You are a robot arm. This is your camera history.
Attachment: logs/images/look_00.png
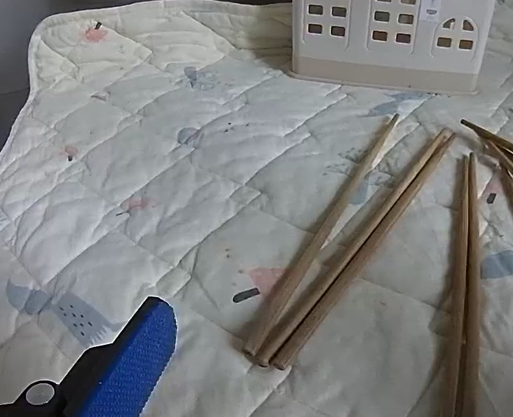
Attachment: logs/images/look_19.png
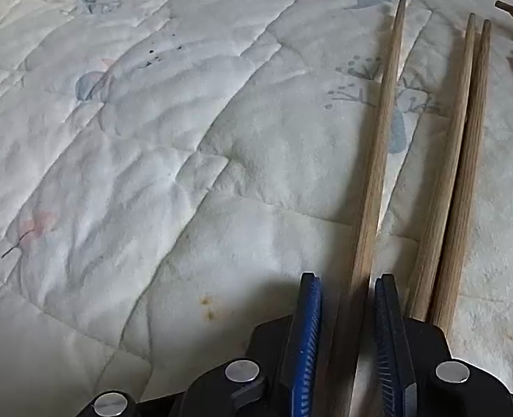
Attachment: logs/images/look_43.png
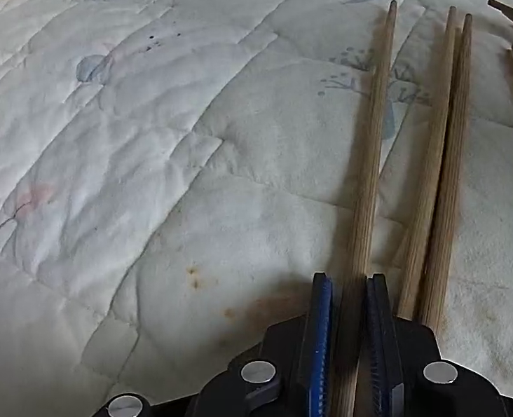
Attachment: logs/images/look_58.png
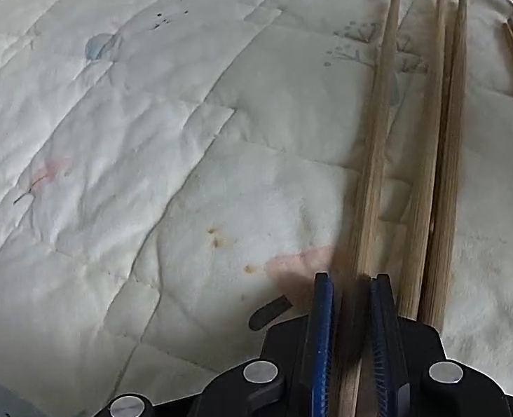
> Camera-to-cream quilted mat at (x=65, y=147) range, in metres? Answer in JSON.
{"value_m": 0.169}
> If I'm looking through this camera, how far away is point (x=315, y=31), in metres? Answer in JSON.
{"value_m": 0.198}
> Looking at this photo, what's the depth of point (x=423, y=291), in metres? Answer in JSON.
{"value_m": 0.122}
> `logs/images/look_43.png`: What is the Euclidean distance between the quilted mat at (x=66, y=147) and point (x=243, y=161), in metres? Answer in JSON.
{"value_m": 0.080}
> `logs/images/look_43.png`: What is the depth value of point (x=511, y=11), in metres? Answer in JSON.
{"value_m": 0.201}
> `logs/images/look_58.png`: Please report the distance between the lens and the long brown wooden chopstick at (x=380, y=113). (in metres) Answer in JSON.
{"value_m": 0.162}
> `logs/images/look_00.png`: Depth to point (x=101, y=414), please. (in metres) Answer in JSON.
{"value_m": 0.077}
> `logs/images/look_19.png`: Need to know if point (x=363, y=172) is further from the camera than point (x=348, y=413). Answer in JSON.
{"value": true}
